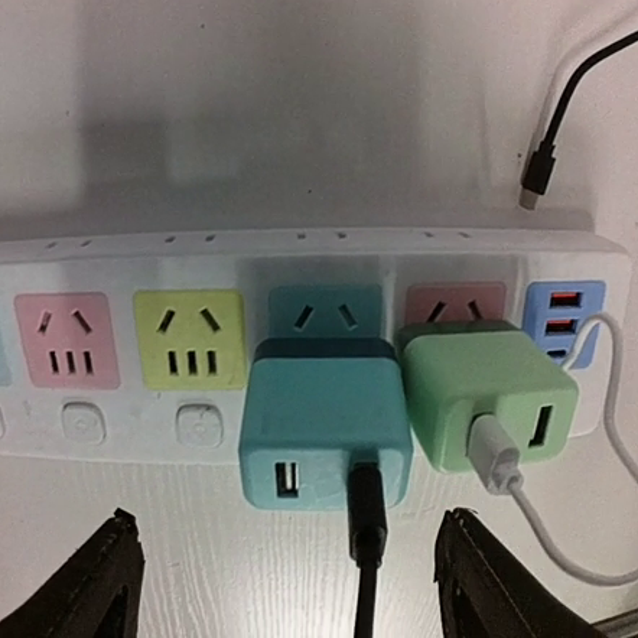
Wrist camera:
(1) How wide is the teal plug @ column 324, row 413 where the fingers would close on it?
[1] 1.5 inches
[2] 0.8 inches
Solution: [1]
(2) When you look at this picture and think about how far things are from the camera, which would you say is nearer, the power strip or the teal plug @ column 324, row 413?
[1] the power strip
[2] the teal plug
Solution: [2]
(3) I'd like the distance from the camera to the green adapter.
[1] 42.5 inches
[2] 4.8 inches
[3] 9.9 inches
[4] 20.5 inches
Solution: [2]
